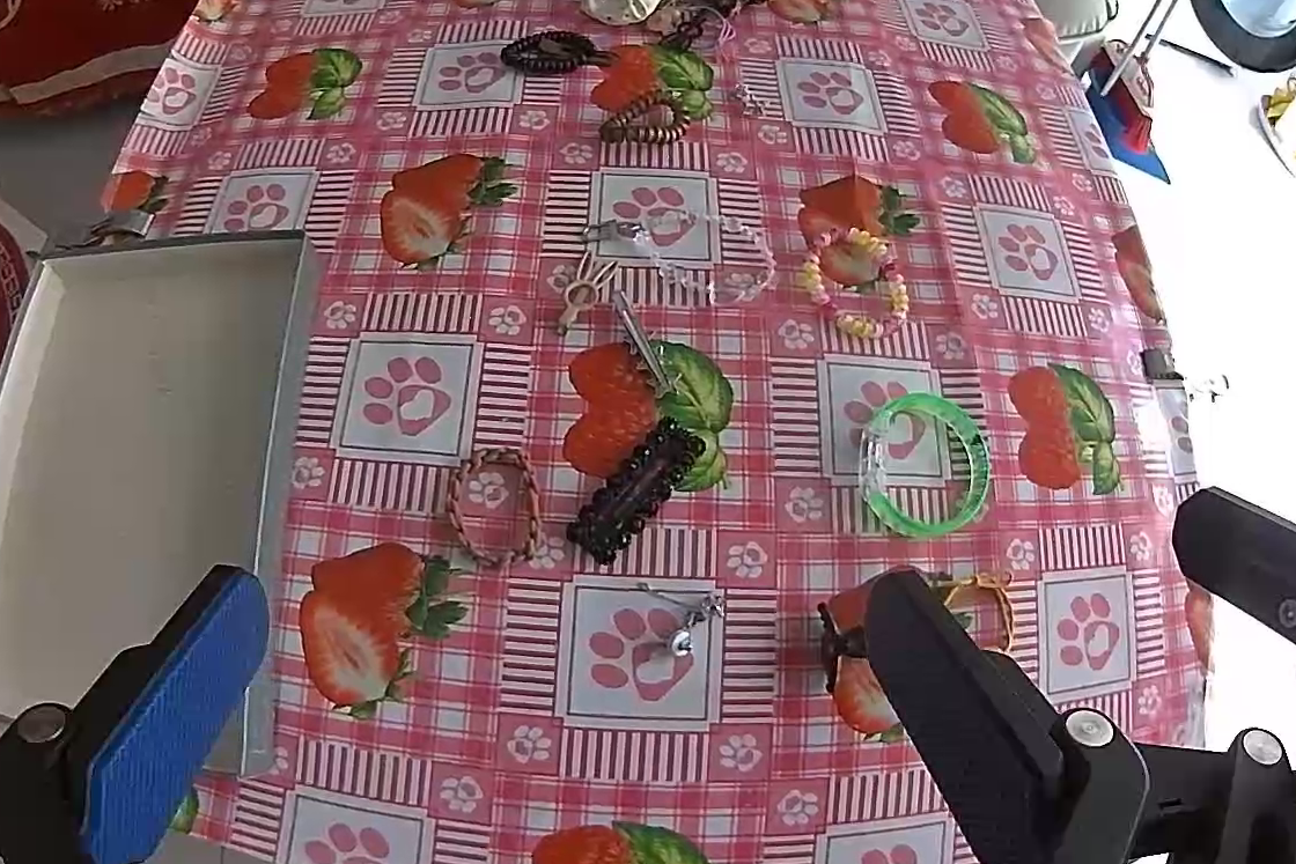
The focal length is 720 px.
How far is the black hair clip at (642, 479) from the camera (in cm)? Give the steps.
True size ≈ 7.8 cm
Opposite edges: (584, 551), (685, 429)
Size in the image = √((685 − 584)² + (551 − 429)²) = 158 px
Distance from the camera = focal length × true size ÷ size in the image = 720 × 7.8 ÷ 158 = 35.5 cm
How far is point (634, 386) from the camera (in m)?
0.367
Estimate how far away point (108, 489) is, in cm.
34.4
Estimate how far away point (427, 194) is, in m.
0.425
